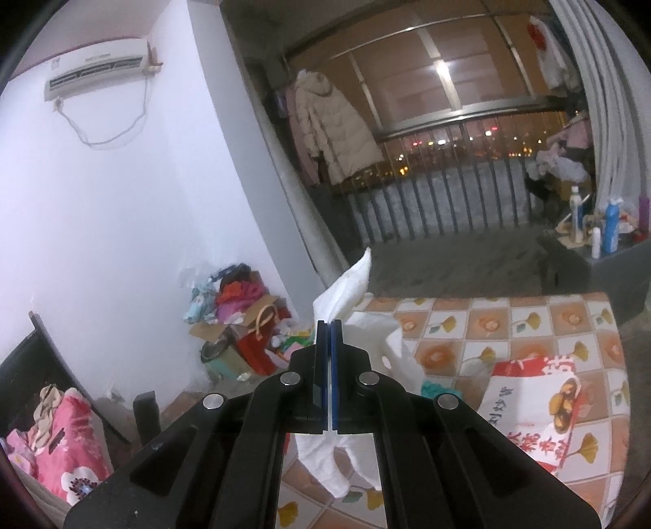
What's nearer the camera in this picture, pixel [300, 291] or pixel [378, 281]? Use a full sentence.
Out of pixel [300, 291] and pixel [378, 281], closest to the camera is pixel [300, 291].

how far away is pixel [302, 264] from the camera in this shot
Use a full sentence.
Seen from the camera, pixel [302, 264] lies at a depth of 4.9 ft.

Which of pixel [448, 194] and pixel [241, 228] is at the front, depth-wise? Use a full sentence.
In the depth comparison of pixel [448, 194] and pixel [241, 228], the closer one is pixel [241, 228].

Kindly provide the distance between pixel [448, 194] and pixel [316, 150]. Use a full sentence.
Measured in 3D, the distance from pixel [448, 194] to pixel [316, 150] is 3.9 ft.

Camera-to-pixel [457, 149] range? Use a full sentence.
Pixel [457, 149] sits 5.8 ft from the camera.

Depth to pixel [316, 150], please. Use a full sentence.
From where the picture was taken, pixel [316, 150] is about 5.6 ft away.

